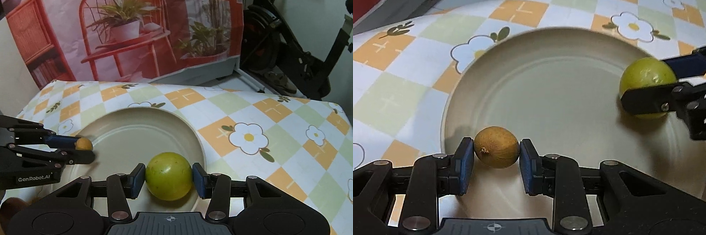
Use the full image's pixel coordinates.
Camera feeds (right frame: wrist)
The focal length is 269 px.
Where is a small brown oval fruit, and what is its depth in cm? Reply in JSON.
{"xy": [496, 150], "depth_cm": 14.5}
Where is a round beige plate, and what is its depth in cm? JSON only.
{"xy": [547, 61], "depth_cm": 22.9}
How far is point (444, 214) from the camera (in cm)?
15.6
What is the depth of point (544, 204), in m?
0.16
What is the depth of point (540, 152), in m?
0.18
